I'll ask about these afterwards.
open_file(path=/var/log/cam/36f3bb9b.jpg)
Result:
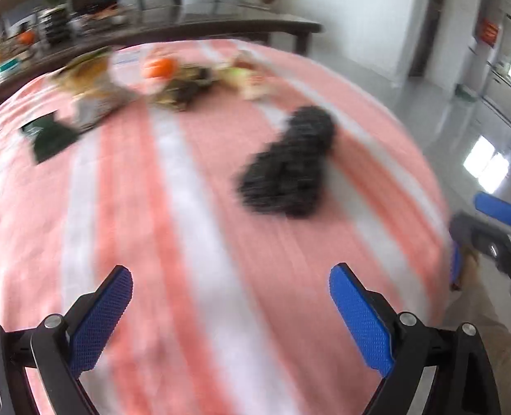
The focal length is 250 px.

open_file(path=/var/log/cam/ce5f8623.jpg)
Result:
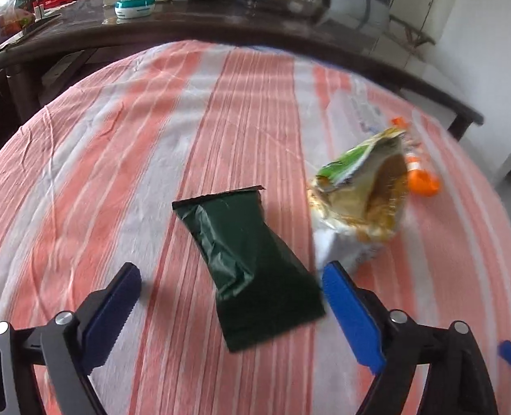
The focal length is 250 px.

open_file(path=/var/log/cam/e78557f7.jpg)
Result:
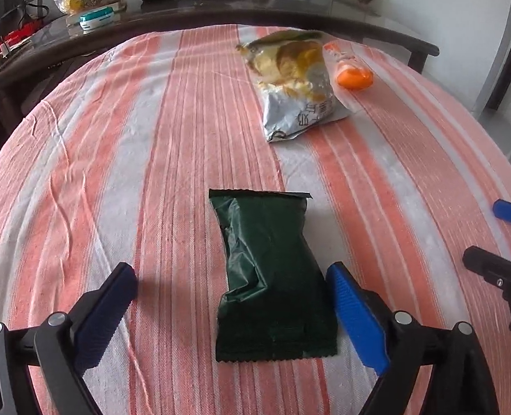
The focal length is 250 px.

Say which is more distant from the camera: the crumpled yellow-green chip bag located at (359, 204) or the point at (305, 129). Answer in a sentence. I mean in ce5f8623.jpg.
The point at (305, 129), it's more distant.
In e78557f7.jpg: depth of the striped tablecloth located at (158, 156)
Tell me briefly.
Estimated at 15.6 centimeters.
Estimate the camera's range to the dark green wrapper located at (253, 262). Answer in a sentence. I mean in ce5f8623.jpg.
It's 11.7 centimeters away.
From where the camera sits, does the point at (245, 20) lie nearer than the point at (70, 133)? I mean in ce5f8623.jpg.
no
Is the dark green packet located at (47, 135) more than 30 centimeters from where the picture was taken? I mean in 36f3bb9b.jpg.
no
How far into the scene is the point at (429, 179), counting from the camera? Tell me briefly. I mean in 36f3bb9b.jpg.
Around 22.1 centimeters.
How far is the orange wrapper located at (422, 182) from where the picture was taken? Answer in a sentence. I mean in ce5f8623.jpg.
The camera is 17.5 centimeters from the orange wrapper located at (422, 182).
